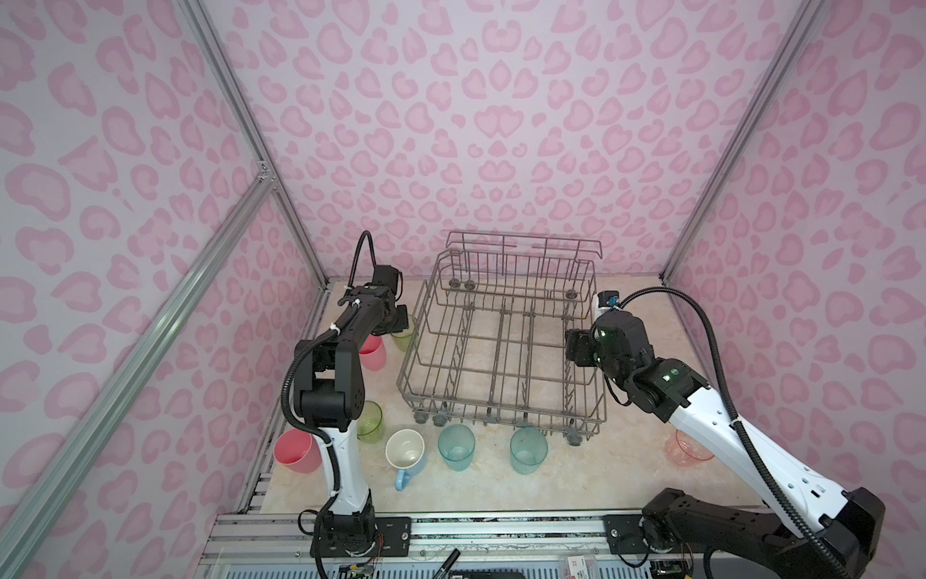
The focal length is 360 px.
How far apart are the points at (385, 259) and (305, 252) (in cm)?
24.7
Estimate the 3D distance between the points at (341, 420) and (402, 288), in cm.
37.9
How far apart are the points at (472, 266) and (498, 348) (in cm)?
28.3
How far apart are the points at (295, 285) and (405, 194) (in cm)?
45.0
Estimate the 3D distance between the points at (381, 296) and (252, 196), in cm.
43.9
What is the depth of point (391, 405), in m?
0.938
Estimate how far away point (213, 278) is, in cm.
72.2
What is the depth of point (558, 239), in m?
1.139
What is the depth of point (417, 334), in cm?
91.9
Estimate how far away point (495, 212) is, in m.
1.079
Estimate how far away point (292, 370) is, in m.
0.480
